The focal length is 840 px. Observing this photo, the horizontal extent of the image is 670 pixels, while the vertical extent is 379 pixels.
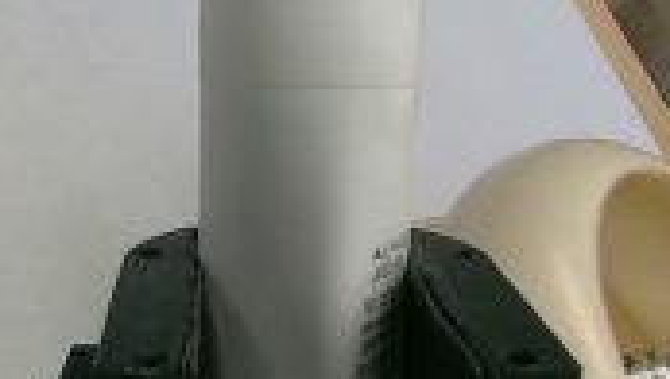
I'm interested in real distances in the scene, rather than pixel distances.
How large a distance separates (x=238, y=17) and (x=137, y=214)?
0.437 ft

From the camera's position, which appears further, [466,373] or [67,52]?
[67,52]

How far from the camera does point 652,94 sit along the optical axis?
51.3 centimetres

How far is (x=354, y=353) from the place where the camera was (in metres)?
0.086

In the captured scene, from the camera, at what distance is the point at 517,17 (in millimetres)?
403

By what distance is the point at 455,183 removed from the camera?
30.7 cm

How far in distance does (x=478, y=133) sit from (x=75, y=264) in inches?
7.39

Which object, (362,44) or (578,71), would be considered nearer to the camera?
(362,44)

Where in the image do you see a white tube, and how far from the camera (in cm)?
(307,261), 8.2 cm

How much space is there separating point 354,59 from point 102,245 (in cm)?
13.0

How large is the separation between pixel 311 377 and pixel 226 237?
0.055ft

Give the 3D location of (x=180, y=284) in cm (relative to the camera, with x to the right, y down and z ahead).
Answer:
(-1.6, 1.0, 8.5)

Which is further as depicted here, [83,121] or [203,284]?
[83,121]

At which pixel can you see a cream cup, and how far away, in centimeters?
[644, 261], 19.1 centimeters

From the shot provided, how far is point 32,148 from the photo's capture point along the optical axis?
197 mm

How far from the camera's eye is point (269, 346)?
0.277 ft

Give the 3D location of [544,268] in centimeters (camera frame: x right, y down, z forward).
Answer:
(3.1, 1.2, 13.2)

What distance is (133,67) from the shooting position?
233 mm

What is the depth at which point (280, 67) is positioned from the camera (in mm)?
83
